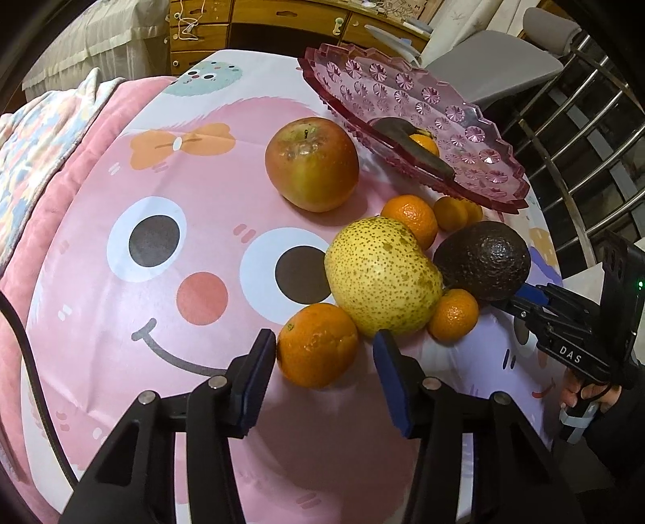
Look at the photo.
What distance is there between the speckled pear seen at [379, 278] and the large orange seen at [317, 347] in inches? 1.7
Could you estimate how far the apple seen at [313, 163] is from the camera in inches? 5.4
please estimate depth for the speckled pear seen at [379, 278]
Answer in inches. 4.6
